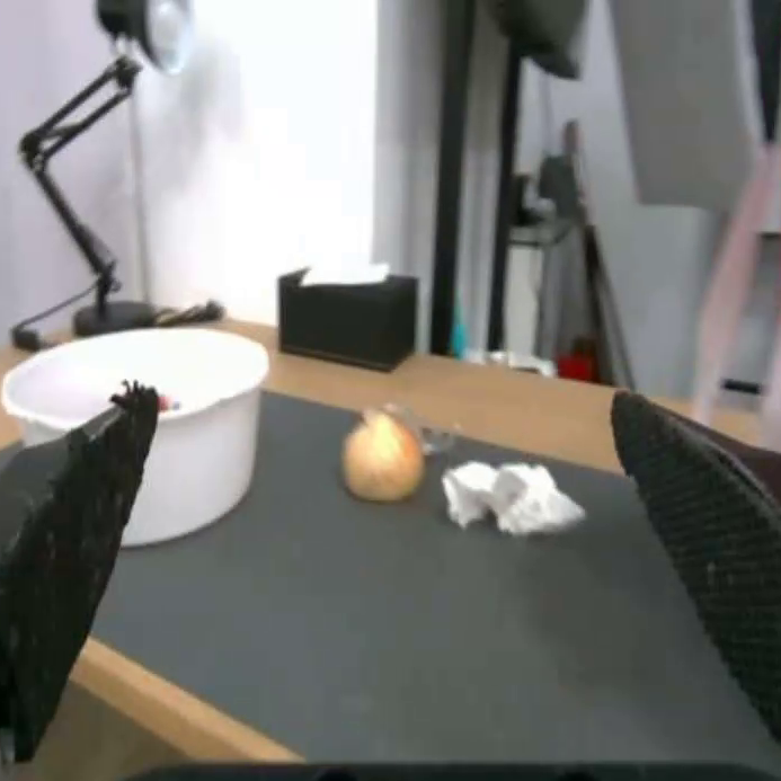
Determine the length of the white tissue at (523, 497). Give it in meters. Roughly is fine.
0.11 m
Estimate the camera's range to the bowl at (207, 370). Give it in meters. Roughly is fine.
0.61 m
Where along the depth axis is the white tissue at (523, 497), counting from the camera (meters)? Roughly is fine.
0.47 m
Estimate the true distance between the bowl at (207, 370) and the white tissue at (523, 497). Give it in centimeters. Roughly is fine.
35 cm
